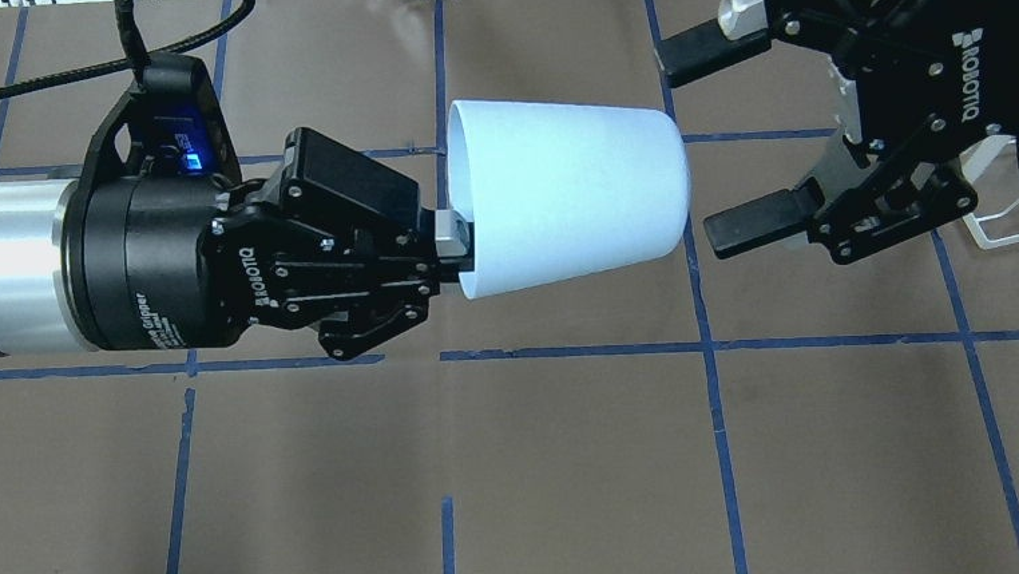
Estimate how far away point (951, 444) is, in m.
0.83
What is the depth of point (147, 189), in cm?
38.5
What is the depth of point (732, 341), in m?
0.87
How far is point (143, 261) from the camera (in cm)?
37.2
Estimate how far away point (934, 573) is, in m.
0.78
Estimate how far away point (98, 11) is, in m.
1.10
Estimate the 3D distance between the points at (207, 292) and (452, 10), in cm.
78.1
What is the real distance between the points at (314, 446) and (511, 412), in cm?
18.3
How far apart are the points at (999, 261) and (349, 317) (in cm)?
75.3
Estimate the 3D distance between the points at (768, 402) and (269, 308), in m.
0.58
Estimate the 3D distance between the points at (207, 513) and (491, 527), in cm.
25.2
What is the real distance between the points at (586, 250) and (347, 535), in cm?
51.9
